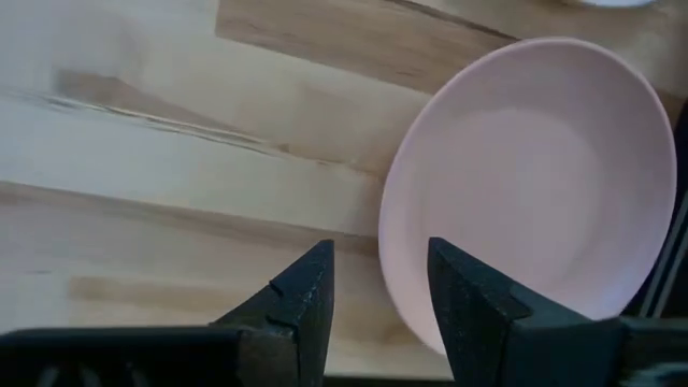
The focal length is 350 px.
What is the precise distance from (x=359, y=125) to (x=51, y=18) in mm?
150

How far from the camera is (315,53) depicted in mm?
182

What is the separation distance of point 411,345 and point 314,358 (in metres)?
0.182

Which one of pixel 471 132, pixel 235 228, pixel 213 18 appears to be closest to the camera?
pixel 213 18

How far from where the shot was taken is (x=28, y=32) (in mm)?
153

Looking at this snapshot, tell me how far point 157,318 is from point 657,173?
12.68 inches

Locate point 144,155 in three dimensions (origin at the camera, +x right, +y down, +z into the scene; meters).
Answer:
(-0.103, -0.020, 0.174)

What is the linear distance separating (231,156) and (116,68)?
0.215 ft

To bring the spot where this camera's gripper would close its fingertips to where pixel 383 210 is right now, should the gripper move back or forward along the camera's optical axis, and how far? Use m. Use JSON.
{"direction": "forward", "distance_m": 0.089}

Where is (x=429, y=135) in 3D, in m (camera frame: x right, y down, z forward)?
(0.046, -0.034, 0.202)

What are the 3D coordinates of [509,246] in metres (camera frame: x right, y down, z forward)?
(0.107, 0.036, 0.236)

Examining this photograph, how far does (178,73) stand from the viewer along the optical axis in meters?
0.170

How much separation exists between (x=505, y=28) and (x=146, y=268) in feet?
0.797

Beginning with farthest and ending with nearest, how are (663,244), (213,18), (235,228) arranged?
(663,244)
(235,228)
(213,18)

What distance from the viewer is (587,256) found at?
249 millimetres

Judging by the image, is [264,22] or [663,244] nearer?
[264,22]

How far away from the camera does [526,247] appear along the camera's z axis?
0.787ft

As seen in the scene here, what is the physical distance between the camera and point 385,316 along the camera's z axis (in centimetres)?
22.5

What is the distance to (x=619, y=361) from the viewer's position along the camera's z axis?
4.0 centimetres

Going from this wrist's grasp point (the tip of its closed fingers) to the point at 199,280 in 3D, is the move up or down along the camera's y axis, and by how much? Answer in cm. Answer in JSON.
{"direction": "down", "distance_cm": 2.9}

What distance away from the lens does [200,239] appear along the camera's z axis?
0.189 metres

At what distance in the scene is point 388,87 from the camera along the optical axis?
195 mm

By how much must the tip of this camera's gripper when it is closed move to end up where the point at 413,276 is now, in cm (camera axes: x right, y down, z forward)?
(2.9, 3.4, 11.4)

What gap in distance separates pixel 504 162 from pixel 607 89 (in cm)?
7.4

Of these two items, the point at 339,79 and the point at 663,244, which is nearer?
the point at 339,79

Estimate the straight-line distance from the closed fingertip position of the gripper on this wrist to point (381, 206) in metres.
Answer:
0.088

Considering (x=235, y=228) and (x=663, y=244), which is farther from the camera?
(x=663, y=244)
